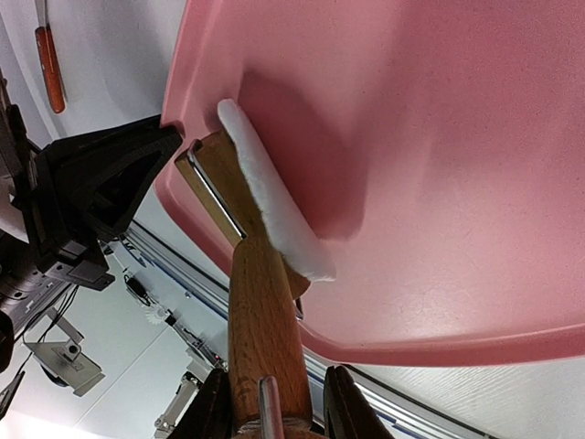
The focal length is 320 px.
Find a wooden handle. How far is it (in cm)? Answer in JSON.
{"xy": [262, 328], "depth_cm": 9.3}
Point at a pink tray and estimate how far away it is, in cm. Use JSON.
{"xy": [419, 123], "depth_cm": 9.5}
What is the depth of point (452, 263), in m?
0.125
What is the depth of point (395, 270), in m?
0.152
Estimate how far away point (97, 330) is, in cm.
145.0
